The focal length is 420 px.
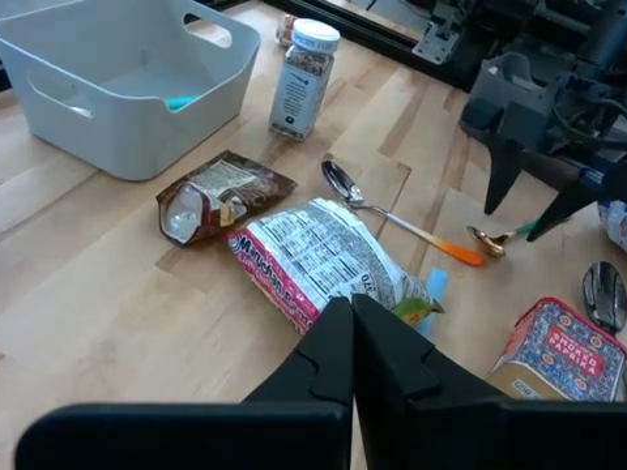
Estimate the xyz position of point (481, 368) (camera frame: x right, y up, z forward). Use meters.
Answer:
(0.122, -0.097, 0.306)

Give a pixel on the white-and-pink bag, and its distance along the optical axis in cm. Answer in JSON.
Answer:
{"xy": [325, 261], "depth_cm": 26.6}

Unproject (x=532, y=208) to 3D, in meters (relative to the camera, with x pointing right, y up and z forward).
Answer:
(0.246, 0.030, 0.477)

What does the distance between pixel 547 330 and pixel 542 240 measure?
178mm

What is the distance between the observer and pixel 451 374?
0.215 feet

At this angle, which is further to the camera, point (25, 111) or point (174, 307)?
point (25, 111)

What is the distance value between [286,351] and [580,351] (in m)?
0.196

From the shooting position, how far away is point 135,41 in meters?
0.441

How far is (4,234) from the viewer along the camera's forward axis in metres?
0.279

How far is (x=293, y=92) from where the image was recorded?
41.2 cm

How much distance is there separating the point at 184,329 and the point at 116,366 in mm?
44

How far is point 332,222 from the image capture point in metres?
0.286

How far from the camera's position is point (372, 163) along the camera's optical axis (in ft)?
1.488

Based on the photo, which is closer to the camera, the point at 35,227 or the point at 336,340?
the point at 336,340

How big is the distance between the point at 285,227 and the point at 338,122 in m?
0.251

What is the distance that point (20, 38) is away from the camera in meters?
0.347

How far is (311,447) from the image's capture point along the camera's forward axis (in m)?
0.036

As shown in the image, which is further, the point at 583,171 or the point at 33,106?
the point at 583,171
